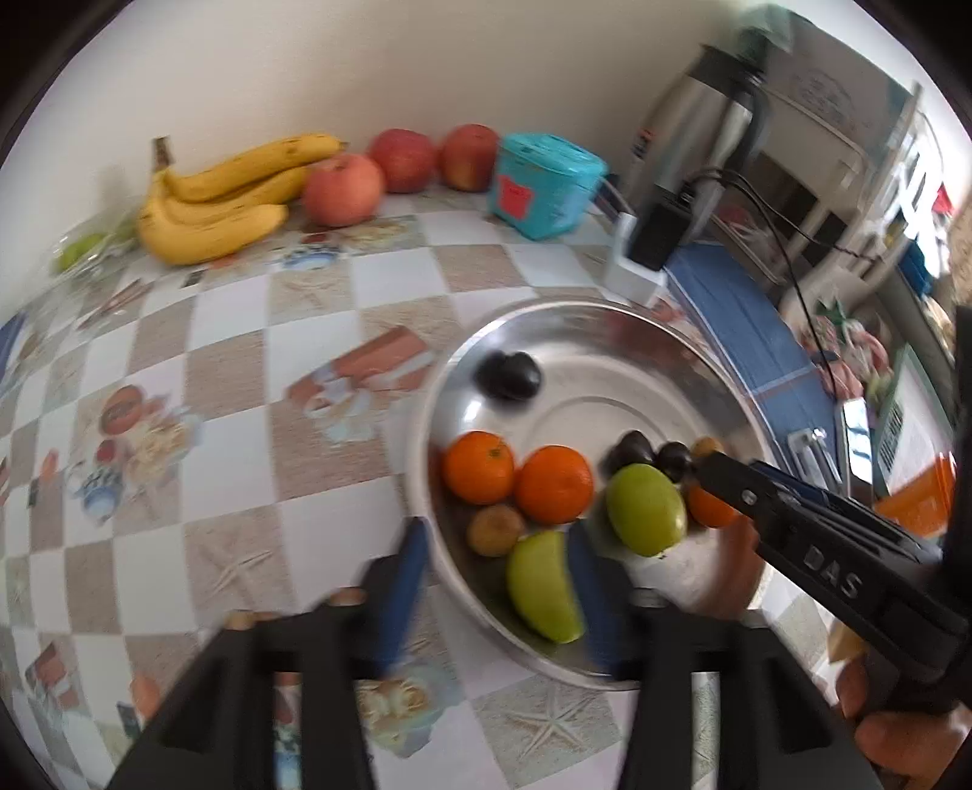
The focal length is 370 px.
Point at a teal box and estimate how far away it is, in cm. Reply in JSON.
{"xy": [545, 182], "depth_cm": 25.8}
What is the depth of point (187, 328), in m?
0.203
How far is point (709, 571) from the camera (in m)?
0.194
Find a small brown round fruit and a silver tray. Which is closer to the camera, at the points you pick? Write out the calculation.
Small brown round fruit: at (494, 530), depth ≈ 16.8 cm
Silver tray: at (615, 371), depth ≈ 25.2 cm
Comparison: 16.8 < 25.2
Answer: small brown round fruit
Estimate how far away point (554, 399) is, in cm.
23.3
